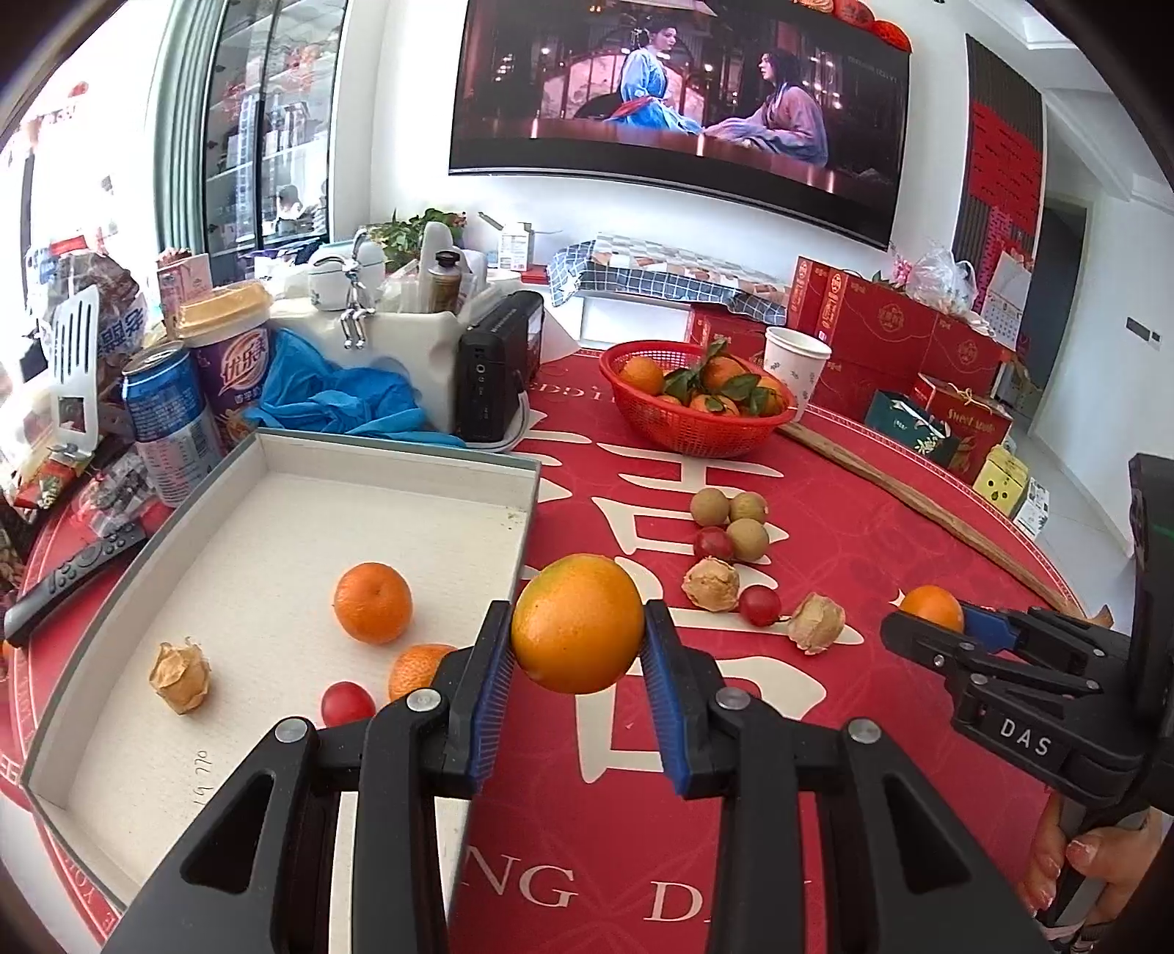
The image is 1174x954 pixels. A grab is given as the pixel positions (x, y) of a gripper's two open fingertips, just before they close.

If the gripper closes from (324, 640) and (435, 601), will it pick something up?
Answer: Yes

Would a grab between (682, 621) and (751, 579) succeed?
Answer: Yes

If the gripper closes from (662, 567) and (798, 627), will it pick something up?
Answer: No

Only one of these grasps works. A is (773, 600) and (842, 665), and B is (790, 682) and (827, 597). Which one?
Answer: B

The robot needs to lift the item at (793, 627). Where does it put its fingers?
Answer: [[798, 594], [817, 674]]

